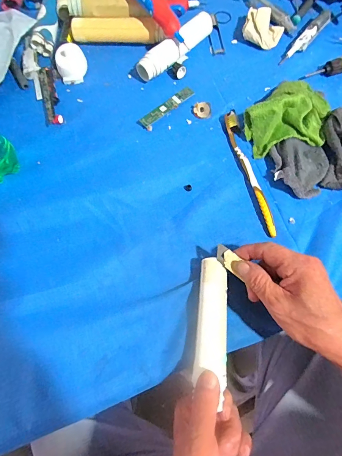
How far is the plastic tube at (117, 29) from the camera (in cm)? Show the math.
Edge pixels: (70, 30), (162, 30)
Actual size across the line of sight ≈ 14.8 cm
Size in the image = 162 − 70 = 92 px
Focal length ≈ 300 px
Depth = focal length × actual size ÷ size in the image = 300 × 14.8 ÷ 92 = 48.3 cm
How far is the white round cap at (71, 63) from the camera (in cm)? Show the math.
Edge pixels: (70, 42), (70, 85)
Actual size across the line of sight ≈ 6.6 cm
Size in the image = 85 − 42 = 43 px
Depth = focal length × actual size ÷ size in the image = 300 × 6.6 ÷ 43 = 46.0 cm
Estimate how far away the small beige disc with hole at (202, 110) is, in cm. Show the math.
Edge pixels: (192, 110), (211, 110)
Actual size across the line of sight ≈ 2.7 cm
Size in the image = 211 − 192 = 19 px
Depth = focal length × actual size ÷ size in the image = 300 × 2.7 ÷ 19 = 42.6 cm
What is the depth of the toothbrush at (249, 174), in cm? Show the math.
Edge pixels: (227, 113), (272, 238)
Actual size across the line of sight ≈ 17.6 cm
Size in the image = √((272 − 227)² + (238 − 113)²) = 133 px
Depth = focal length × actual size ÷ size in the image = 300 × 17.6 ÷ 133 = 39.7 cm
